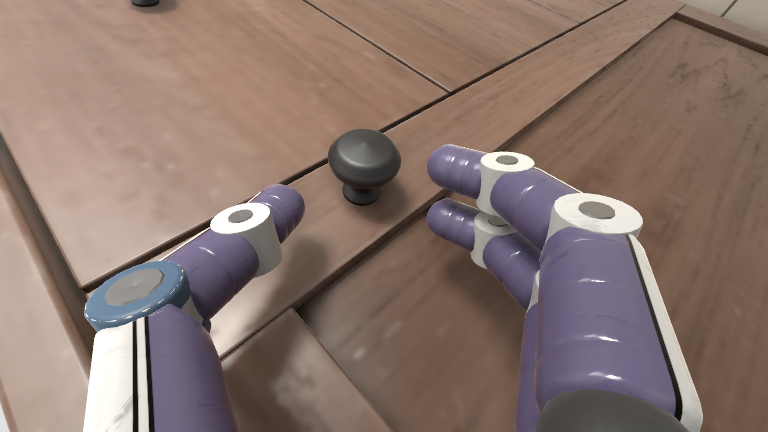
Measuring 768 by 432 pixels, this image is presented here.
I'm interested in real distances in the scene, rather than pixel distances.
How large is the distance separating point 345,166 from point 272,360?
0.081 meters

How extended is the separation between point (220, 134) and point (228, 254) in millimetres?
118

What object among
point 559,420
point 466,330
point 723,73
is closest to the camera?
point 559,420

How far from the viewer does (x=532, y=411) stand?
6.2cm

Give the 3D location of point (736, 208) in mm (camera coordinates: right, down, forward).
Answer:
(232, -5, 212)

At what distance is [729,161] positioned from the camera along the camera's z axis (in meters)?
0.244

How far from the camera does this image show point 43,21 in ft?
0.744

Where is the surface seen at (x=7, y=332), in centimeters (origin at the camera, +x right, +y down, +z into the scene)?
(-11.9, 3.7, 10.1)

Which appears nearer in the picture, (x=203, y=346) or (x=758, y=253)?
(x=203, y=346)

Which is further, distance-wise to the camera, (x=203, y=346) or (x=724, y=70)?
(x=724, y=70)

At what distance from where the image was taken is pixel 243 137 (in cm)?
18.3

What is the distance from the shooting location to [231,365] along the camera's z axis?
0.376ft

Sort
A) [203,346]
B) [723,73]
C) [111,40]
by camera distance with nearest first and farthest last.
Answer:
1. [203,346]
2. [111,40]
3. [723,73]

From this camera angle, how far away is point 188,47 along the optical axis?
23.0 centimetres

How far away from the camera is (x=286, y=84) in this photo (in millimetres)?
218

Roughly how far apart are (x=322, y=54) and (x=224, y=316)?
204mm

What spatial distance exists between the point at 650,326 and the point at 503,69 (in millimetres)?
268

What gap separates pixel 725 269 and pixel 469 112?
0.172 m

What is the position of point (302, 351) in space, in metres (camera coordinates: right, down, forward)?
(-0.030, 0.051, 0.120)

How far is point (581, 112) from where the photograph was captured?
0.259 metres

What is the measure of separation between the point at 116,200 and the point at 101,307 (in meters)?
0.102

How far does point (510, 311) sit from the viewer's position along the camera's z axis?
0.149 metres

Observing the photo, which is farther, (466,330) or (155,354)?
(466,330)
